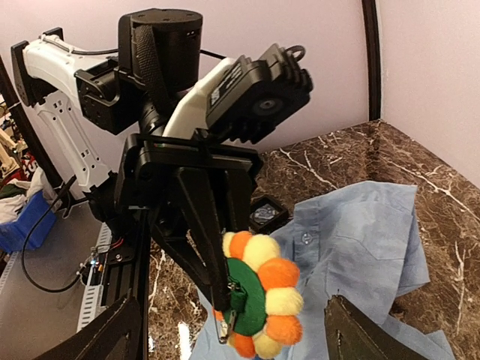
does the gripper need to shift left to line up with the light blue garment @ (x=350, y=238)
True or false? false
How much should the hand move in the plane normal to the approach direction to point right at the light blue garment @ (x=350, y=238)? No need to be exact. Right by 0.12 m, down by 0.07 m.
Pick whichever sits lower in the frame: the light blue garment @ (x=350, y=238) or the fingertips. The fingertips.
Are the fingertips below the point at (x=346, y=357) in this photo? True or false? False.
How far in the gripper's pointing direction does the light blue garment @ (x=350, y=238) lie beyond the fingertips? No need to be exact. About 0.13 m.
